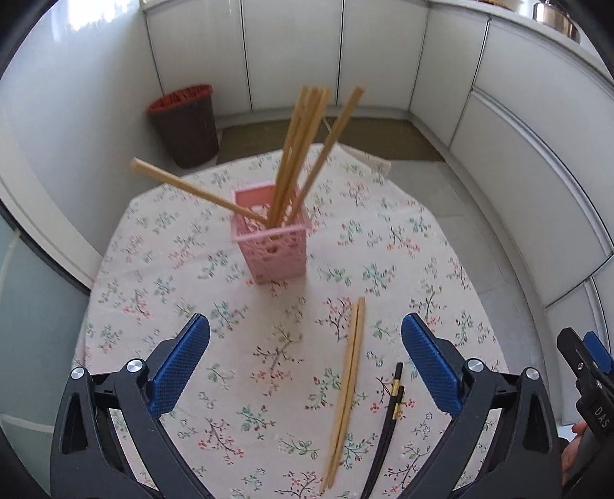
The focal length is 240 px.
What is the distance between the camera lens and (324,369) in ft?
0.800

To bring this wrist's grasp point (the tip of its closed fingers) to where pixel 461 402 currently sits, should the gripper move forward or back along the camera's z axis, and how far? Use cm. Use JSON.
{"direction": "back", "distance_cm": 7.8}

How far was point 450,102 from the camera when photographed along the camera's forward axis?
705mm

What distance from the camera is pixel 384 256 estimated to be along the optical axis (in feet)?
1.066

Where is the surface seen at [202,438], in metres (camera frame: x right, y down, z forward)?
(-0.121, 0.216, 0.189)

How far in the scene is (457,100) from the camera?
25.91 inches

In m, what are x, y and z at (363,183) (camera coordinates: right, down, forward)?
(0.102, -0.122, 0.407)

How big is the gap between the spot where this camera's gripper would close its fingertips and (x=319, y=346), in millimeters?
149

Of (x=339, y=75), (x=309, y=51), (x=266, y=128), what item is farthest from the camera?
(x=266, y=128)

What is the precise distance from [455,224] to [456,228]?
0.062ft

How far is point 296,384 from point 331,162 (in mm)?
373

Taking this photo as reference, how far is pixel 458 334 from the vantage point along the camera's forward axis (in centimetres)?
25.7

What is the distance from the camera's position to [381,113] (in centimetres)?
106.6

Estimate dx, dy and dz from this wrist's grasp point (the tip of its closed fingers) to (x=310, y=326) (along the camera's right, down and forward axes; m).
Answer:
(0.004, 0.055, 0.142)

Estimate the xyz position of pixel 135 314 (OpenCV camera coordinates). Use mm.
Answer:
(-250, 92, 269)

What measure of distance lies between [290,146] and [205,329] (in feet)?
0.675

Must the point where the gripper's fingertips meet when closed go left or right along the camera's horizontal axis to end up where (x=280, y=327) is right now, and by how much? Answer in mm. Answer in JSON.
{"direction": "left", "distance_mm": 32}

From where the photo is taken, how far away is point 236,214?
237 millimetres

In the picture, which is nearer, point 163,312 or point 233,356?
point 233,356

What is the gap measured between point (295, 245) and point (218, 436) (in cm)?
24.1

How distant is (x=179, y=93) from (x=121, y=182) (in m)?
0.488

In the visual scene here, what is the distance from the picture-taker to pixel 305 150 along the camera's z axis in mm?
236

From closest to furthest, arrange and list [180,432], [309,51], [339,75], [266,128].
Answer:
[180,432], [309,51], [339,75], [266,128]

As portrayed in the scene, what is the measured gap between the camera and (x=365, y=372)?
0.786 ft

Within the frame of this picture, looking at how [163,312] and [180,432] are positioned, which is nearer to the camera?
[180,432]

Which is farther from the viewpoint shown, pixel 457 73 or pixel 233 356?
pixel 457 73

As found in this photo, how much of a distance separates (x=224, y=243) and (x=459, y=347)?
1.195 ft
